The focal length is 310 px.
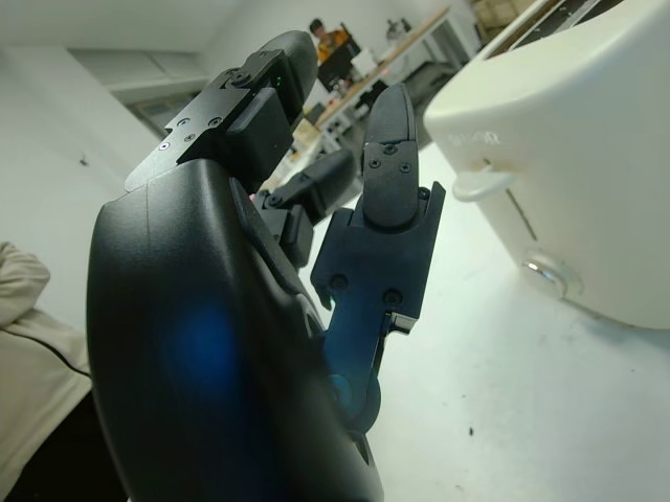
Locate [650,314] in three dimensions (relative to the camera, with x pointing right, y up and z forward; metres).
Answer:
(0.187, -0.042, 0.174)

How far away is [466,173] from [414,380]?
18.7 centimetres

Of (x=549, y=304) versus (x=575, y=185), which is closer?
(x=575, y=185)

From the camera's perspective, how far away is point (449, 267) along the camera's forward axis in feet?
1.13

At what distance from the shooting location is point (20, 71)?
249.3 cm

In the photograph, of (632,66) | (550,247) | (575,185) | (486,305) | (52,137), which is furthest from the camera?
(52,137)

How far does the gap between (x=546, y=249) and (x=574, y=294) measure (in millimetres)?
42

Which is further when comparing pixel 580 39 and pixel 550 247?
pixel 550 247

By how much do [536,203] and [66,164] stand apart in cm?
338.1

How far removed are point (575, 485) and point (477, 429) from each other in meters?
0.06

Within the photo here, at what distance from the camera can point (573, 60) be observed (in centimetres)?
12.4

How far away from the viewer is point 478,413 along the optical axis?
224 mm

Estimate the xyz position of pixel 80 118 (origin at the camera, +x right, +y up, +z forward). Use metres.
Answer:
(-2.211, 1.108, 2.759)

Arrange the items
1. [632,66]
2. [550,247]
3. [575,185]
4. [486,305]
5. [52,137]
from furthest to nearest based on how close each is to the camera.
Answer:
[52,137] > [486,305] > [550,247] > [575,185] > [632,66]

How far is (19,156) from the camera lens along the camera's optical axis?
2313 mm

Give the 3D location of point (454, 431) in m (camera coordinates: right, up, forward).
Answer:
(0.094, -0.139, 0.227)

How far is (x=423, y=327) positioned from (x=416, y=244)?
0.840ft

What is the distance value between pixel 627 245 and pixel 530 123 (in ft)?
0.27

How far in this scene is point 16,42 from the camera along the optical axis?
250.3 cm

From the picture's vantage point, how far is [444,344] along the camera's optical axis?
0.28 metres

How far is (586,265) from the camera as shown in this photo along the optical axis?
7.26 inches

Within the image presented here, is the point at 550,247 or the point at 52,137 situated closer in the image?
the point at 550,247

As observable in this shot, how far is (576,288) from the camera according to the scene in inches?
8.01
